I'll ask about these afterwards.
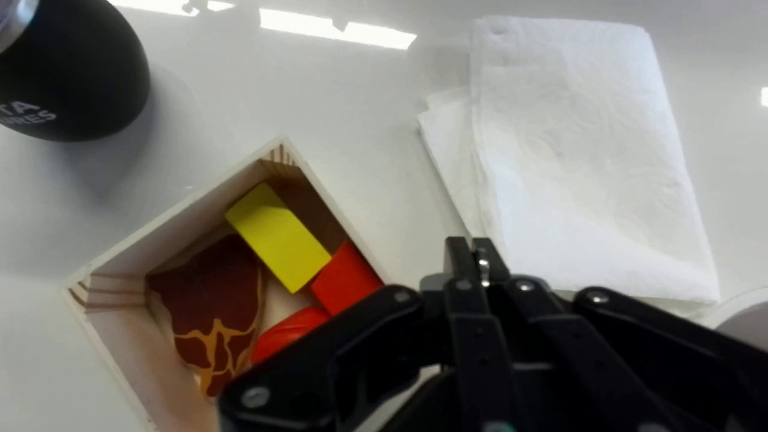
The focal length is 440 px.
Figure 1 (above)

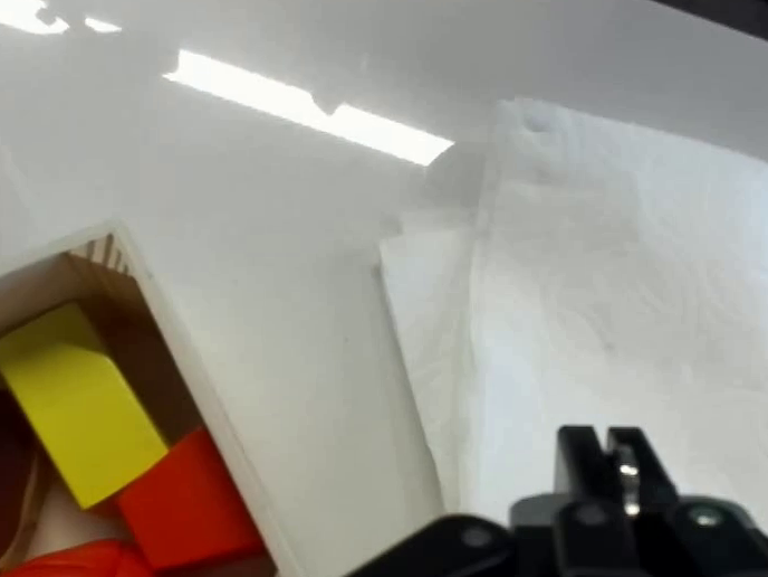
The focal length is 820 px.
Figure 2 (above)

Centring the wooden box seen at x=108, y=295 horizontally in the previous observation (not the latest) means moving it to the right.
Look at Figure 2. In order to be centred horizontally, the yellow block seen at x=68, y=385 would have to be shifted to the right.
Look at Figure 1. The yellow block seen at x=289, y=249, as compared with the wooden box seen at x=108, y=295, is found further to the right in the image.
